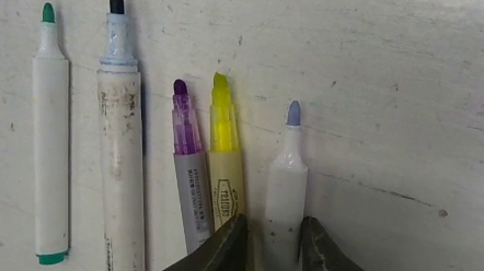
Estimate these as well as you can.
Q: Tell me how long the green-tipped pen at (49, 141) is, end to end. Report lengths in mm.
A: 111 mm
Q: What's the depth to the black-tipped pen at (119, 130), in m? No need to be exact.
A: 0.15 m
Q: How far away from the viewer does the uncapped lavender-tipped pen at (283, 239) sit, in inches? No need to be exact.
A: 6 in
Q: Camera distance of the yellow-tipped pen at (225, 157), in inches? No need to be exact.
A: 6 in
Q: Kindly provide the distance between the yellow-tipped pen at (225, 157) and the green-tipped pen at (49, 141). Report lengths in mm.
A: 82 mm
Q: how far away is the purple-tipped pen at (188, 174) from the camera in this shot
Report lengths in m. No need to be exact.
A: 0.15 m
